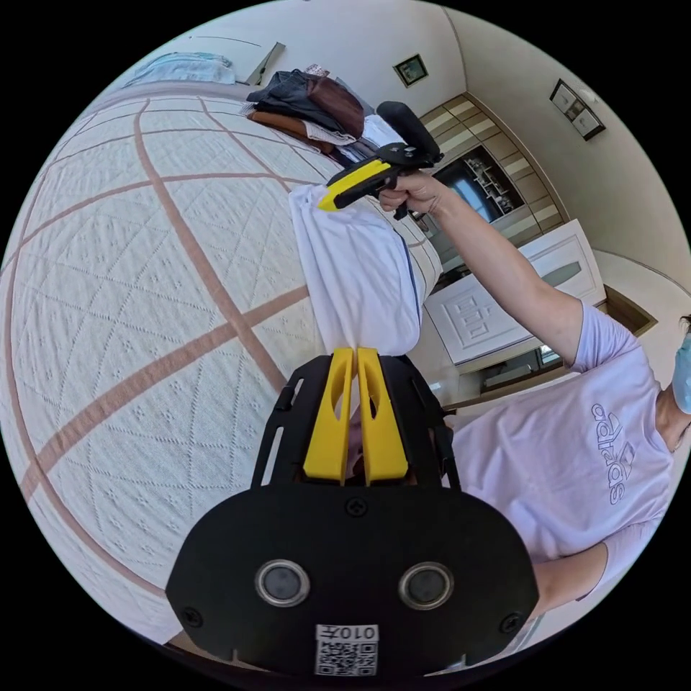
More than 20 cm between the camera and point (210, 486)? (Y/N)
N.
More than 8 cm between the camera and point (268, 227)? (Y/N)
Y.
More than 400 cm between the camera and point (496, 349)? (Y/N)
N.
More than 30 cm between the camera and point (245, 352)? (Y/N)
N.
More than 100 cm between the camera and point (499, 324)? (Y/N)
Y.
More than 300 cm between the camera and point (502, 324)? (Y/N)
N.
